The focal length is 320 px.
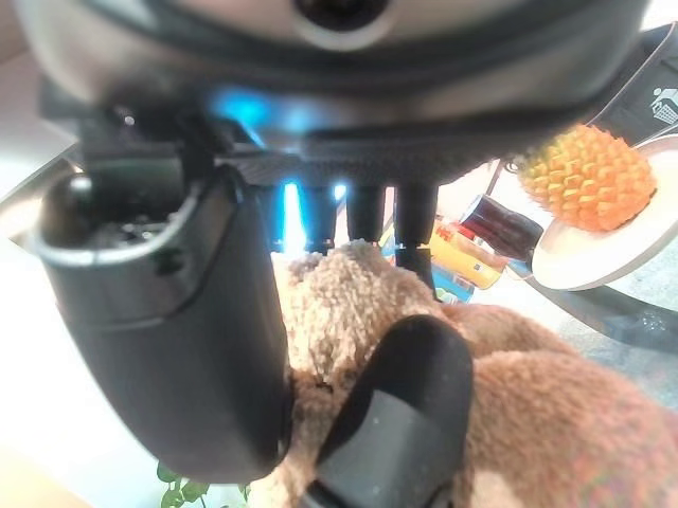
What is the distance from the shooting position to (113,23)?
3.8 cm

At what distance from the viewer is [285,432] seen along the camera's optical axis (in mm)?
72

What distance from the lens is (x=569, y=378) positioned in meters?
0.071

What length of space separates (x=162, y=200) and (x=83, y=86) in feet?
0.064

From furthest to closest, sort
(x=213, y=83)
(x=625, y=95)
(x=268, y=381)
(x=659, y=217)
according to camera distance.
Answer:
(x=625, y=95) → (x=659, y=217) → (x=268, y=381) → (x=213, y=83)

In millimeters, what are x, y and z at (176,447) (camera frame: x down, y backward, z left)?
(36, -63, 32)

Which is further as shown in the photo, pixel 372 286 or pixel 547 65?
pixel 372 286

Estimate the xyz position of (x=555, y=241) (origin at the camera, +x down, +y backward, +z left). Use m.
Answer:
(-0.028, -0.395, -0.266)

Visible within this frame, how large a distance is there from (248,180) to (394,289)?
0.151 feet

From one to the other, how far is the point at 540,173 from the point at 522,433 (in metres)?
0.329

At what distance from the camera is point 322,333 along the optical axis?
0.082 m

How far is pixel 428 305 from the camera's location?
0.086 metres

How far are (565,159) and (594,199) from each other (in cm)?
4.7

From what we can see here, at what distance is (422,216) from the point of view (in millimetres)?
136

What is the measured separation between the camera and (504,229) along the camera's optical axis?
1.536 feet

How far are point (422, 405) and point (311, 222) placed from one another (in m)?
0.088

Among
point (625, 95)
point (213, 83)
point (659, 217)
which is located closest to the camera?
point (213, 83)

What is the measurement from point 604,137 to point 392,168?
1.153 ft

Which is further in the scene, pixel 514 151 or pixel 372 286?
pixel 372 286

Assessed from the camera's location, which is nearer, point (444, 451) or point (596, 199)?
point (444, 451)

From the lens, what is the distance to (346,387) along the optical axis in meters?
0.075

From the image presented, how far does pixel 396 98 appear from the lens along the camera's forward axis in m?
0.049

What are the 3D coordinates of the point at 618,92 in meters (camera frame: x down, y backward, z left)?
(-0.345, -0.637, -0.559)
